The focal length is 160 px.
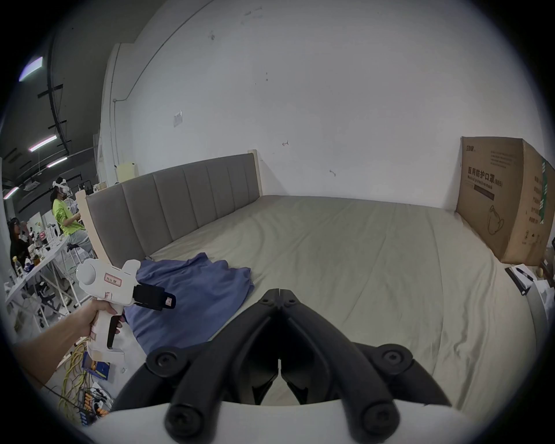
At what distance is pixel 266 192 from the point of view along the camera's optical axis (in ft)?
4.48

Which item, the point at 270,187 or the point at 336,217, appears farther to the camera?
the point at 270,187

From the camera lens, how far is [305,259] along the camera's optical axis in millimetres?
497

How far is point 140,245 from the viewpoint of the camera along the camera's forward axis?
0.56 m

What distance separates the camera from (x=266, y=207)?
3.327ft

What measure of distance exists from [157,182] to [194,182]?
0.21m

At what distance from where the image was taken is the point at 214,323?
301 millimetres

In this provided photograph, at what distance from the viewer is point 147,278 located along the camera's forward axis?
42.0cm

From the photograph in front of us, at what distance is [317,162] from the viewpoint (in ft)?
3.48

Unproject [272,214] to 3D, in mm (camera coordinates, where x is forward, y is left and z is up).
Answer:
(884, 26, 40)

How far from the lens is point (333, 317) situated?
0.29 metres

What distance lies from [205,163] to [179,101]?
1.50 meters

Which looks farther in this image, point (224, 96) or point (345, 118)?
point (224, 96)

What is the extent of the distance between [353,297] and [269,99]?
1.31 m

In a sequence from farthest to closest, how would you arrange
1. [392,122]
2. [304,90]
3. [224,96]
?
[224,96]
[304,90]
[392,122]

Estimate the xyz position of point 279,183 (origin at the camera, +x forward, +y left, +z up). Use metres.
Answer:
(1.275, -0.014, 0.307)

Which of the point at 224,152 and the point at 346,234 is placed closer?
the point at 346,234

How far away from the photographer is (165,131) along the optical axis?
1736mm

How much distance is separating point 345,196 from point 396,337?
97.3cm

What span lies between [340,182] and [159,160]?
2605 mm

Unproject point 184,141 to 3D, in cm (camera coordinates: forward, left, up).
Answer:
(161.3, 111.0, 96.1)

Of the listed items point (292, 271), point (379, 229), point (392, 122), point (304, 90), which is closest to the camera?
point (292, 271)

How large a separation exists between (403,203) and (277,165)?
938 millimetres
